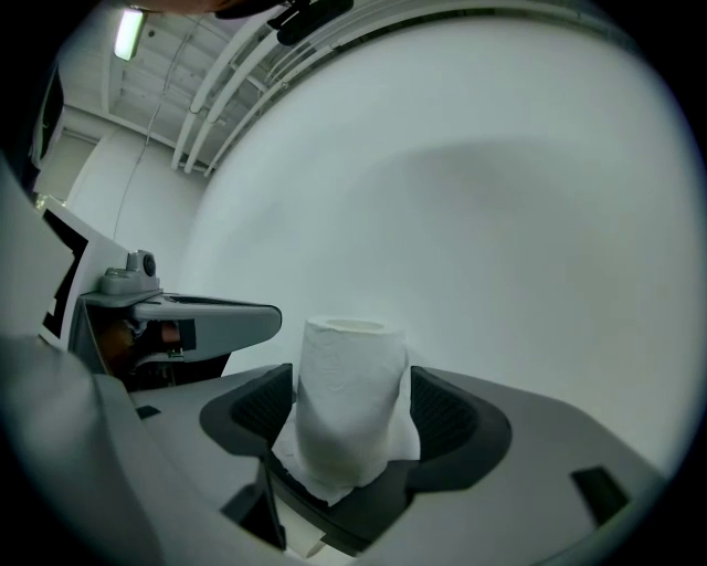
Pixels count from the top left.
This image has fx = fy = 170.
Q: How far is the spot at (435, 150) away from the spot at (276, 136) (m)?
A: 0.509
Q: what is the distance from camera to the spot at (435, 150) minus the distance to the spot at (485, 302)
Use m.
A: 0.032
Q: How far away from the viewer does the spot at (313, 226) sit (m)?
A: 0.210
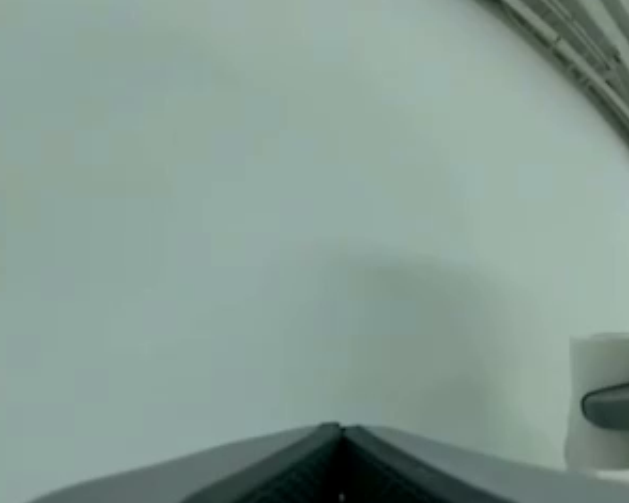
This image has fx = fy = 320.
Q: How far is the spot at (122, 207) away from the spot at (433, 282) (m)?
A: 0.243
Q: what is the distance from camera to the spot at (357, 103) minus the distance to the spot at (224, 99)
Use m.
A: 0.062
Q: How far away from the viewer does the spot at (286, 286) sit (m)?
A: 0.214
